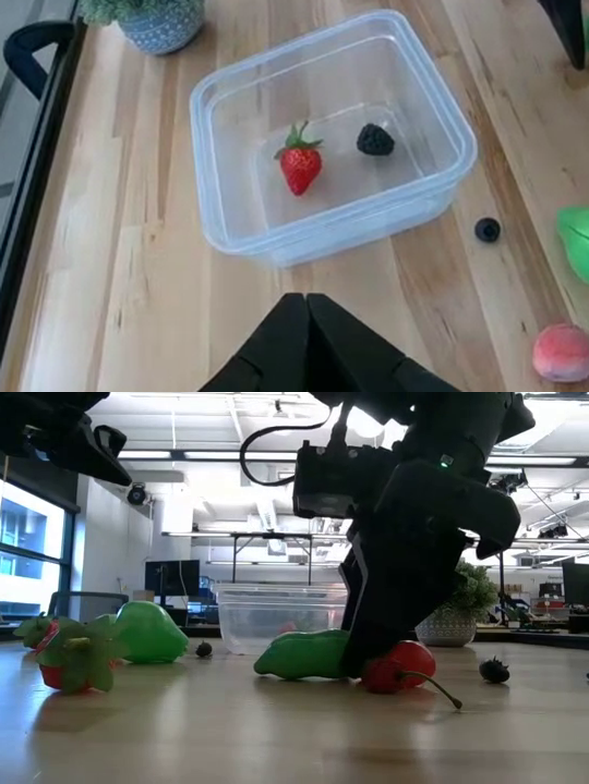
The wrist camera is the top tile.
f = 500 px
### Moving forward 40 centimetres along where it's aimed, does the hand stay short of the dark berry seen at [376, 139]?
no

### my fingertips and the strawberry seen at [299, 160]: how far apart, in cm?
From the fingertips, the distance to the strawberry seen at [299, 160] comes to 25.8 centimetres.

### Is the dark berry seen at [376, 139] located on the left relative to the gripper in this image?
no

